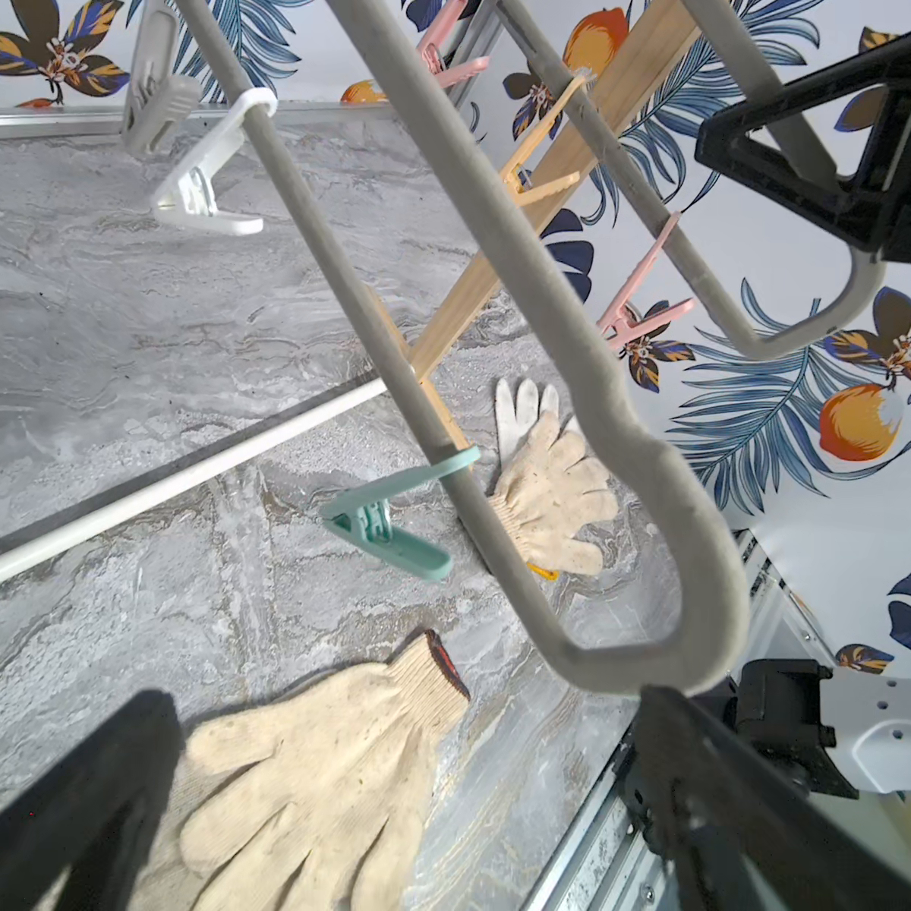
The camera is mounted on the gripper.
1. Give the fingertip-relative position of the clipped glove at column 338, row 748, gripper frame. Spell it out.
left by five centimetres, down by twenty-five centimetres, forward by sixteen centimetres
